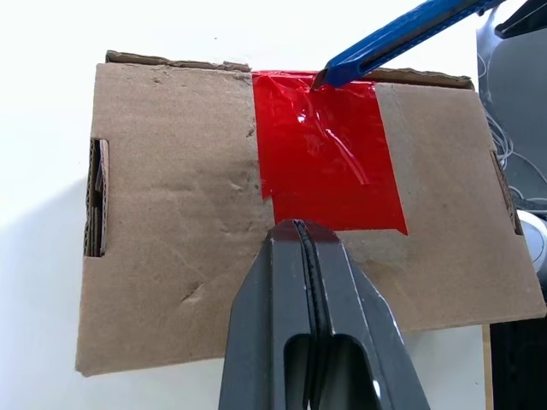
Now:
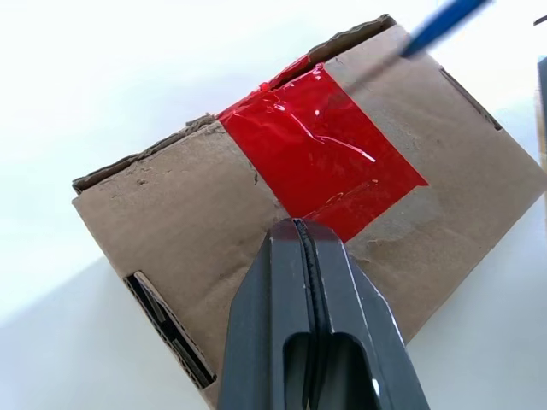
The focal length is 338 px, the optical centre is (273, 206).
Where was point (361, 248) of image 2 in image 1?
hidden
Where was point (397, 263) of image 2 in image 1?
hidden
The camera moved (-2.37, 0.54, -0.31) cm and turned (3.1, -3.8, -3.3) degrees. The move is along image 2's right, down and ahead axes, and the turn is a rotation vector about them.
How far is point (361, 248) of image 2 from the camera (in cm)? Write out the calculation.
Same point in image 1: hidden, so can't triangulate
Depth by eye ≈ 11.1 cm
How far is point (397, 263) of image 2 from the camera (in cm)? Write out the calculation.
Same point in image 1: hidden, so can't triangulate
Depth by eye ≈ 11.1 cm
